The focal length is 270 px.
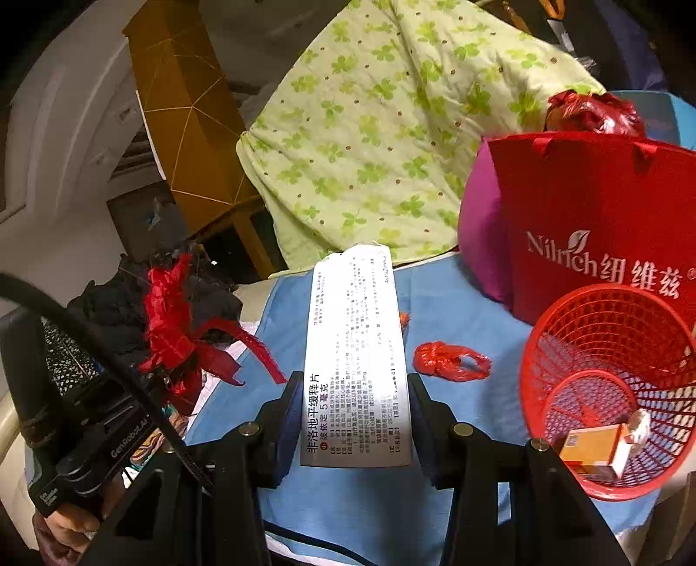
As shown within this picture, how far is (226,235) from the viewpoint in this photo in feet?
3.811

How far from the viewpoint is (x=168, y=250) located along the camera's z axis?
108.2 cm

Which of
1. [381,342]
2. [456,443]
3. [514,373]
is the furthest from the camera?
[514,373]

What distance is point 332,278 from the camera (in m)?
0.129

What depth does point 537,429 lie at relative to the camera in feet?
0.539

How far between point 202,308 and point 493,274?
0.856m

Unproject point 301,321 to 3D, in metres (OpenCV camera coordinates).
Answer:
(-0.154, 0.045, 0.805)

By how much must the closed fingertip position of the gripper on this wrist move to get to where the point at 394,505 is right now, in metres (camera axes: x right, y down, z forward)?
(0.051, 0.208, 0.130)

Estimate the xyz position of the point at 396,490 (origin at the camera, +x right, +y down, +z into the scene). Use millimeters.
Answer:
(56, 231, 278)

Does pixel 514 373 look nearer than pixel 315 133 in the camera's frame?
Yes

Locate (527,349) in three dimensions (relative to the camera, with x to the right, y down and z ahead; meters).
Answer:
(0.173, 0.043, 0.222)

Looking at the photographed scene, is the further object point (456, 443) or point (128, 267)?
point (128, 267)

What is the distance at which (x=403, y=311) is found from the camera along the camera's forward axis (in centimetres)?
62.9

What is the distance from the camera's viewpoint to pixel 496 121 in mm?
514

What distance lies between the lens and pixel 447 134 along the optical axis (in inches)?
28.43

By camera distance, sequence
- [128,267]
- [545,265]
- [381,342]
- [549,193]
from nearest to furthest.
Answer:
[381,342] → [549,193] → [545,265] → [128,267]

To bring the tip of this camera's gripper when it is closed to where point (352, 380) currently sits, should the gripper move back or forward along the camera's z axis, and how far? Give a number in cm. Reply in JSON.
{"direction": "back", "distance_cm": 2.3}

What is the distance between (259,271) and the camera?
4.018ft

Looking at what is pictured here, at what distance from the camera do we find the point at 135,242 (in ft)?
10.747

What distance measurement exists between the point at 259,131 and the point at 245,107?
3.235 metres

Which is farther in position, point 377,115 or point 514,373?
point 377,115

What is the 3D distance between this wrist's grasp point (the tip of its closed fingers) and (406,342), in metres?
0.410

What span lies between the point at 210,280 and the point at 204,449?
1140 millimetres

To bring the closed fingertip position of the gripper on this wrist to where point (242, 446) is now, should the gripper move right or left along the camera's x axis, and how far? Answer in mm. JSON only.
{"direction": "left", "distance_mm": 33}

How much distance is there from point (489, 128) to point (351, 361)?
2.601ft

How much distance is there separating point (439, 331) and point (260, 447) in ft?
1.601

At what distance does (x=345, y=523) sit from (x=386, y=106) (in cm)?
124.8
